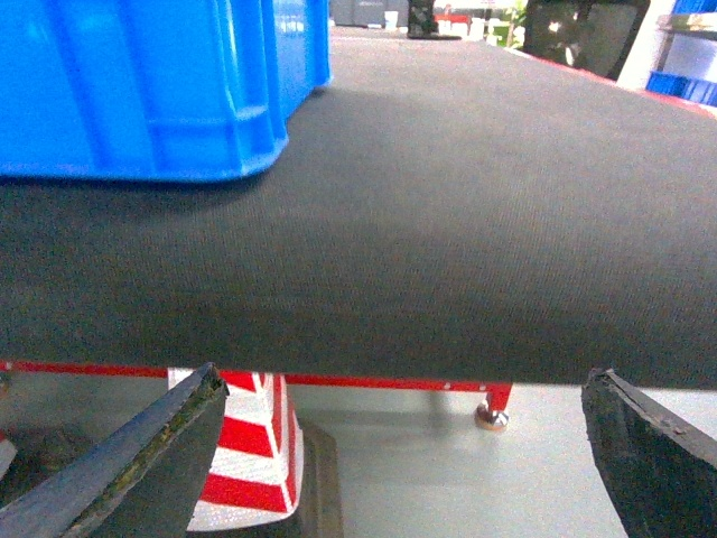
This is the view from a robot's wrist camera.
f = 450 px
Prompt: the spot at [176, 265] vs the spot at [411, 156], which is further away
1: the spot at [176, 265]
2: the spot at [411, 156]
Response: 2

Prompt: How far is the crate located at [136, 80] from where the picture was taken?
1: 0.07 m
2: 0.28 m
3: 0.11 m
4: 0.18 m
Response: 4

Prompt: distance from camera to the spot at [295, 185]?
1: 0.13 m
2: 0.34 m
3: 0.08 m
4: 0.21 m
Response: 4

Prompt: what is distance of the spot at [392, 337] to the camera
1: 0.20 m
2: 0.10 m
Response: 1

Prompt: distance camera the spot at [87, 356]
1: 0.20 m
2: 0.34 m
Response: 1

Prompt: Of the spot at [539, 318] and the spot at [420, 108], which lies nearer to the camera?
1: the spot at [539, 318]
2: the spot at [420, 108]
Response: 1

